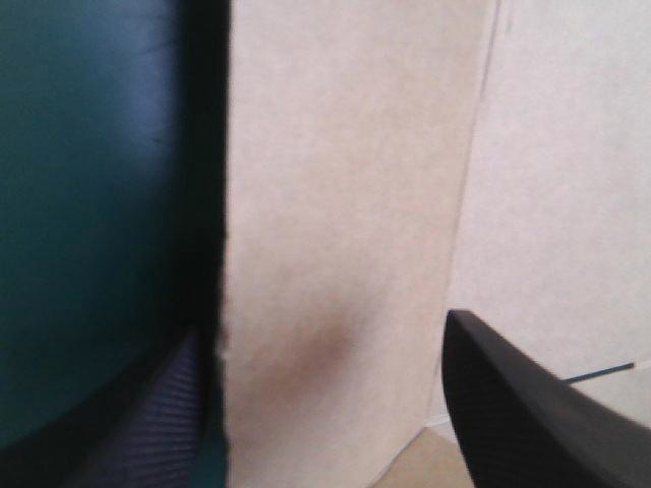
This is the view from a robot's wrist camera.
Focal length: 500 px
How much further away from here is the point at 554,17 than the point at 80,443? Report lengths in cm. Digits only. 10.0
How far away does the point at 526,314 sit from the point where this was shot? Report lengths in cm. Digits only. 20.3
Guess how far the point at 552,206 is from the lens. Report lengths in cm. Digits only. 19.3
